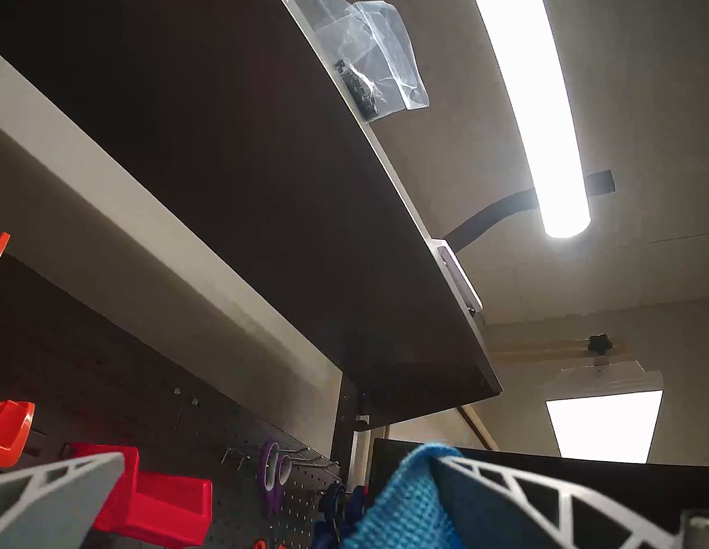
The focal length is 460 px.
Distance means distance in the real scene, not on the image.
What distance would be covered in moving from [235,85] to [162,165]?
0.161m

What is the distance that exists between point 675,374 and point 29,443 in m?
2.757

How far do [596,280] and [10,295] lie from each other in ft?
8.694

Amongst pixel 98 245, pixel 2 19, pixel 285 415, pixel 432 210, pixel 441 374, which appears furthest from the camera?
pixel 432 210

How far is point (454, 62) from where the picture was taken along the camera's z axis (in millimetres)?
1572

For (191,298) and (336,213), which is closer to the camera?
(336,213)

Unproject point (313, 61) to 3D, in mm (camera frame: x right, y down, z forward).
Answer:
(-33, -192, 417)

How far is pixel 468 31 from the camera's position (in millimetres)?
1480

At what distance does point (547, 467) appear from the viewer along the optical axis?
2.279ft

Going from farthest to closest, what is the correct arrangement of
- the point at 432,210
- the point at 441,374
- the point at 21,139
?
the point at 432,210, the point at 441,374, the point at 21,139

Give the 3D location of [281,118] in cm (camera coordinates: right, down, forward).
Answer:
(-7.1, -16.1, 47.2)

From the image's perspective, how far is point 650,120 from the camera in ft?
5.545

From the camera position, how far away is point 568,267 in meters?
2.447

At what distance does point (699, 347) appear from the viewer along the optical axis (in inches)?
90.91

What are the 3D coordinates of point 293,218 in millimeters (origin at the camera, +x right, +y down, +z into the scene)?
(-75, -74, 594)

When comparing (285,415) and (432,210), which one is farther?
(432,210)

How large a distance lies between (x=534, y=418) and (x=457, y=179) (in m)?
1.290

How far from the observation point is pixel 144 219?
0.720 m

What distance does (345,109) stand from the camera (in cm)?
45.3

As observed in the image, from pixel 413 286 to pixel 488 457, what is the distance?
31.1cm

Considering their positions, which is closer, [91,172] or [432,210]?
[91,172]

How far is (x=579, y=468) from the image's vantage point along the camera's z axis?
686 millimetres

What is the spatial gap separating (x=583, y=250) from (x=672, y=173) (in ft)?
1.899
